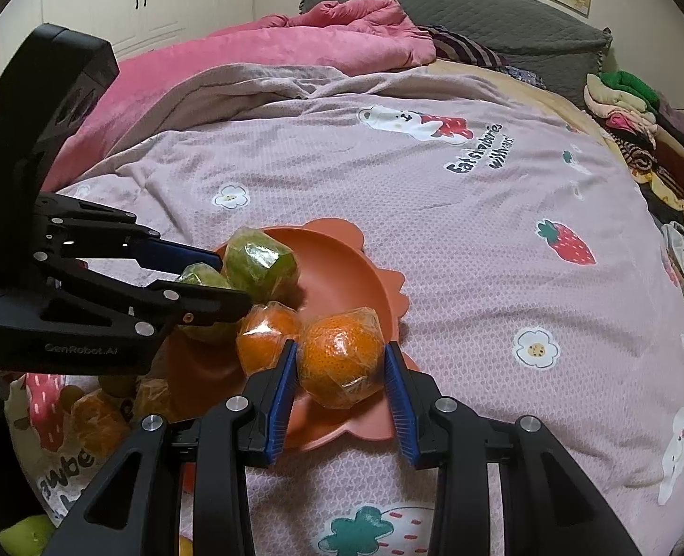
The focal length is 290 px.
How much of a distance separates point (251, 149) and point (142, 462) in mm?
303

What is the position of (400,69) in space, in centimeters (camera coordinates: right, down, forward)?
(17.3, -61.3, 67.7)

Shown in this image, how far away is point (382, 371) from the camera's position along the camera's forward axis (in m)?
0.107

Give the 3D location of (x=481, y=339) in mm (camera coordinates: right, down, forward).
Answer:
(85, 38, 160)

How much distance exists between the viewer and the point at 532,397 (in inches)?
5.10

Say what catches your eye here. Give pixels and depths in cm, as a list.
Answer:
- wrapped orange (340, 364): 10.1 cm

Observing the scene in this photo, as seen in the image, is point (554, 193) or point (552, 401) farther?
point (554, 193)

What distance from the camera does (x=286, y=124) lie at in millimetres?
323

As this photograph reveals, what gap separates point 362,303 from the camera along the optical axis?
17.0cm

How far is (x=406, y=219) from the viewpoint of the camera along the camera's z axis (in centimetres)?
22.6

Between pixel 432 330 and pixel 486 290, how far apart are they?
52 mm

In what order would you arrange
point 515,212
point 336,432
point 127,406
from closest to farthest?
point 336,432 → point 127,406 → point 515,212

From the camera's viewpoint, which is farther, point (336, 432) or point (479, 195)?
point (479, 195)

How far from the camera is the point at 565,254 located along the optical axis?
20.8cm

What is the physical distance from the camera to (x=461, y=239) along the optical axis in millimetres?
213

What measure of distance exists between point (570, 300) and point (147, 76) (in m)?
0.617

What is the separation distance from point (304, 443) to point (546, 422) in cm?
13.3

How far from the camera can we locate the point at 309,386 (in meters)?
0.107
